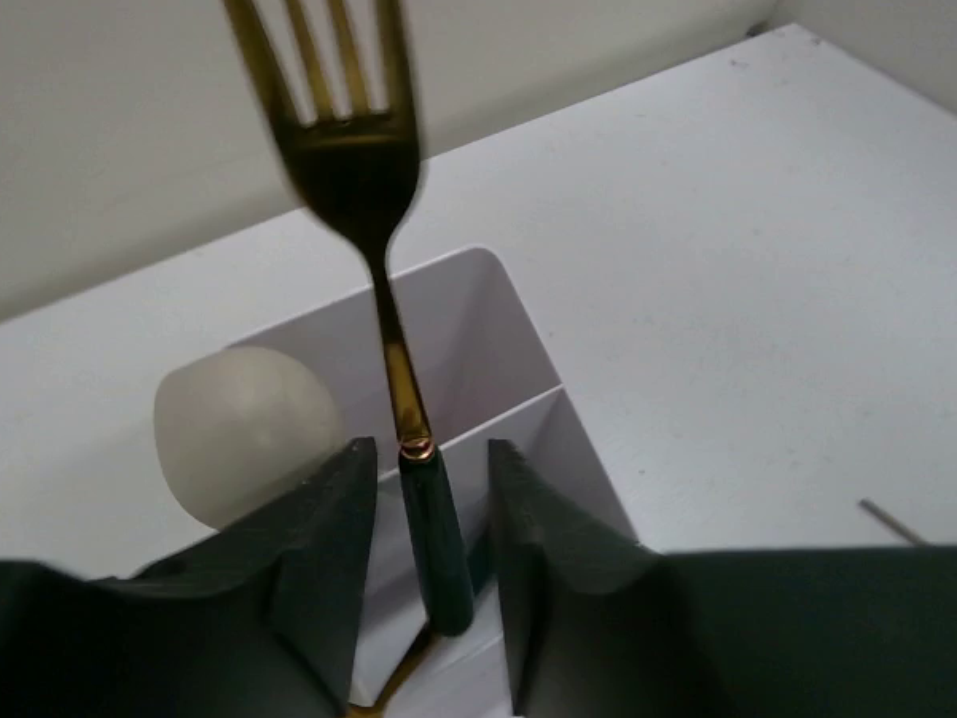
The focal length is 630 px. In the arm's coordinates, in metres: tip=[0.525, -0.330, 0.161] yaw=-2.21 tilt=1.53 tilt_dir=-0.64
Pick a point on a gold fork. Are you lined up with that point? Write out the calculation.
Gold fork: pixel (354, 167)
Going straight down, the gripper lands at: (427, 452)
Gap right in the picture ≈ -0.015 m
Gap up in the picture ≈ 0.020 m
Picture right, in the arm's axes = (cos(yaw), sin(yaw)) = (cos(-2.21), sin(-2.21)) = (-0.597, -0.803)
Picture up, in the arm's axes = (-sin(yaw), cos(yaw)) = (0.803, -0.597)
Move = gap right * picture right + gap up * picture up = -0.015 * (-0.597, -0.803) + 0.020 * (0.803, -0.597) = (0.025, 0.000) m
Goal = tip + move = (0.525, -0.330) + (0.025, 0.000) = (0.550, -0.330) m
Distance to move = sqrt(0.025^2 + 0.000^2) = 0.025 m
Lined up (within 0.02 m)? 0.025 >= 0.02, so no
